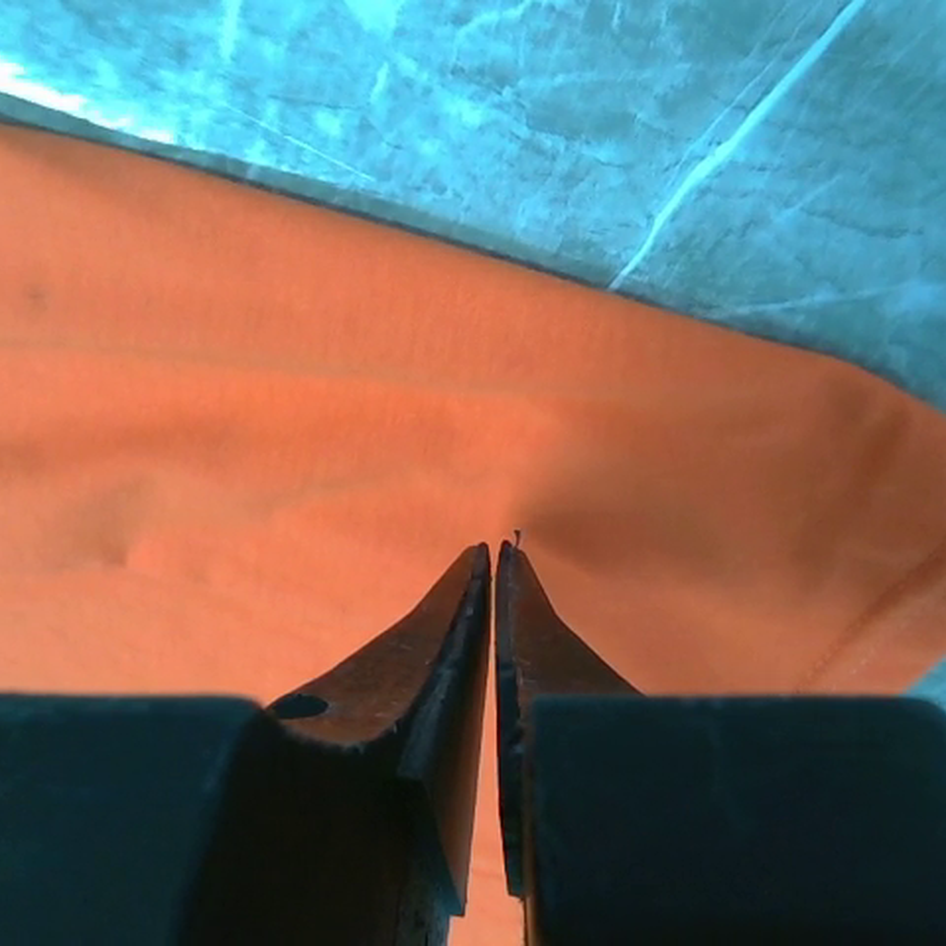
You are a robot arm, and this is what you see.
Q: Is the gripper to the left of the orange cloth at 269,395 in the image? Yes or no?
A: no
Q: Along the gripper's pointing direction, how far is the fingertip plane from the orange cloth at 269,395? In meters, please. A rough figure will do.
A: 0.03 m
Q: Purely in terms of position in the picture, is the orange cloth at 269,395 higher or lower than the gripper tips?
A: higher
